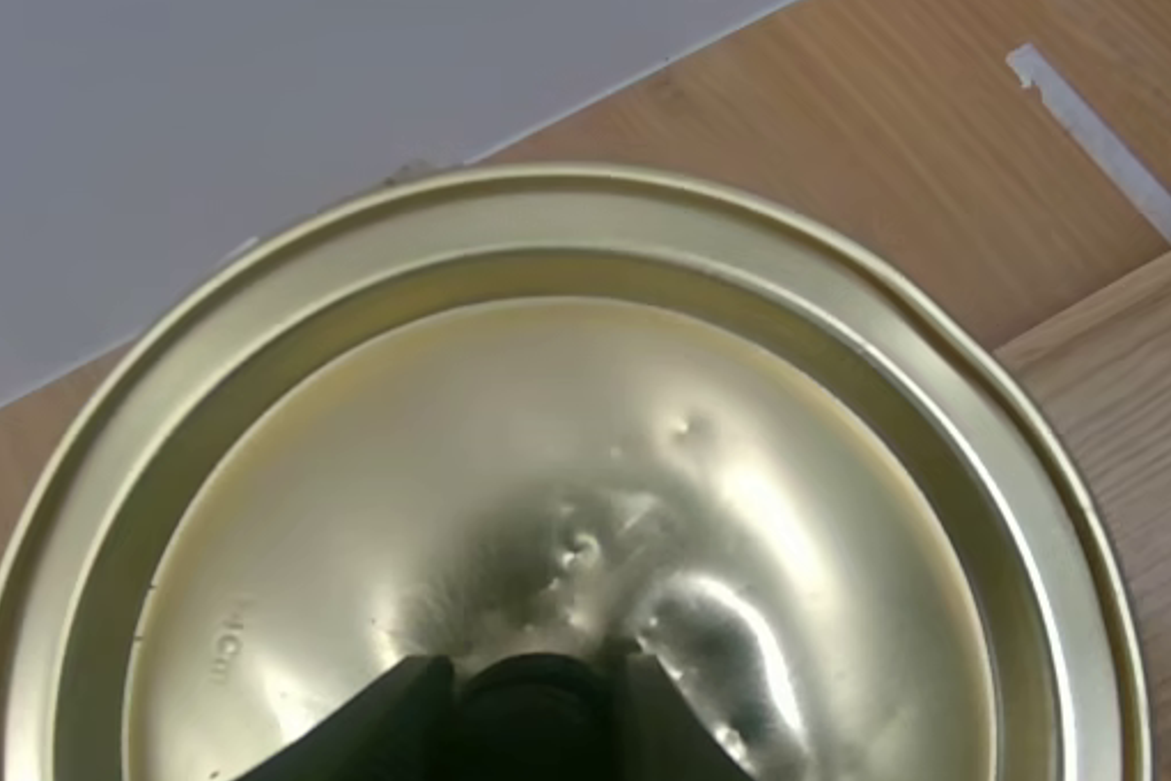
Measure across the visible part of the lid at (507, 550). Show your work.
Actual size ≈ 16.3 cm
Endpoints: (35, 494), (1129, 626)
Apparent size = √((1129 - 35)² + (626 - 494)²) = 1102 px
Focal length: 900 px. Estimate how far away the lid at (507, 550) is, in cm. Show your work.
Distance from the camera = focal length × actual size / apparent size = 900 × 16.3 / 1102 = 13.3 cm
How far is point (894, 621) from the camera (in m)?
0.137
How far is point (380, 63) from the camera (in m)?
0.244
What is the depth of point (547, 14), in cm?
26.1
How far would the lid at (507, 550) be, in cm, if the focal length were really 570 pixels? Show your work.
Distance from the camera = focal length × actual size / apparent size = 570 × 16.3 / 1102 = 8.4 cm
